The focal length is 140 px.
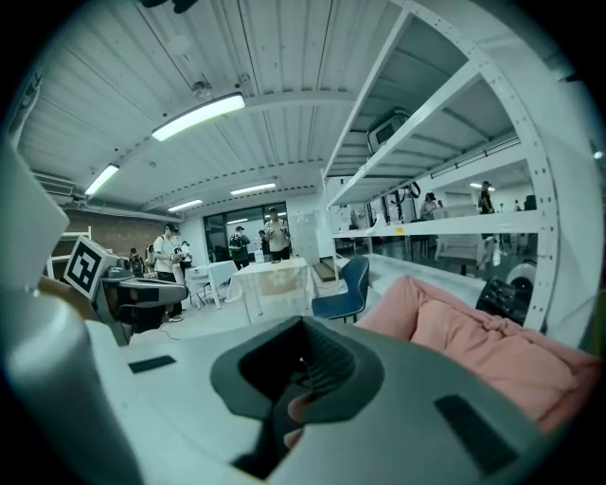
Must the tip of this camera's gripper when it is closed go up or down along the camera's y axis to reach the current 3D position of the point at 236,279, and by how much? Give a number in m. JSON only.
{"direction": "down", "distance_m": 0.324}

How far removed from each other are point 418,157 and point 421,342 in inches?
39.07

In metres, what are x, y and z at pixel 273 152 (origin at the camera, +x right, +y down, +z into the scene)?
(-0.647, -1.889, 2.641)

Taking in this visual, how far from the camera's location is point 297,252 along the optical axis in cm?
466.2

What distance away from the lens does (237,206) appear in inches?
169.74

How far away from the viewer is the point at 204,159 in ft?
7.399

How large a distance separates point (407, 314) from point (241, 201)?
16.026ft

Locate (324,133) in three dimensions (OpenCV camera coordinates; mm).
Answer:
(367, -2036, 2228)

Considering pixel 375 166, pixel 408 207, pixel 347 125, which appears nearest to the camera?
pixel 375 166

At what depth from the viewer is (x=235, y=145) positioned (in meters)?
2.139

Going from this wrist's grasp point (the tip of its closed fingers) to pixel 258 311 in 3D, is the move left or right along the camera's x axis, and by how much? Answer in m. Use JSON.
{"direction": "left", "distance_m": 0.709}

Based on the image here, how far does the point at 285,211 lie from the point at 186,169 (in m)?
3.027

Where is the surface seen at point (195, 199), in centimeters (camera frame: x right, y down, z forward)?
(-305.8, -125.1, 335.5)

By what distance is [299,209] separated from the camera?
4.658 metres

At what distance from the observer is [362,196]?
156.9 cm

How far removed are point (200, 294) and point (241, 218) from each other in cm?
255.9

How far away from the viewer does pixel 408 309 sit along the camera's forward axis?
31.5 cm

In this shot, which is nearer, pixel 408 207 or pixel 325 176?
pixel 325 176

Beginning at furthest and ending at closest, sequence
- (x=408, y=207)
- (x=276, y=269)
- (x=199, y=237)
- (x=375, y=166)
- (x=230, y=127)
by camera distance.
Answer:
(x=408, y=207) > (x=199, y=237) > (x=230, y=127) > (x=276, y=269) > (x=375, y=166)

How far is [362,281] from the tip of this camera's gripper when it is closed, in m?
0.970

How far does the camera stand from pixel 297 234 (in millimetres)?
4649

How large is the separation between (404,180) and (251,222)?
424.8cm

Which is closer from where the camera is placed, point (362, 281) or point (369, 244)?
point (362, 281)

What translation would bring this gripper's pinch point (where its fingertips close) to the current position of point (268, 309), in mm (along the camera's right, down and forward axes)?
(-558, 978, 1993)

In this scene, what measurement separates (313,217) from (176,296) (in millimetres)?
4660

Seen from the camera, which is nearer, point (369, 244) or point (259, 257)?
point (369, 244)

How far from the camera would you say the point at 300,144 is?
98.69 inches
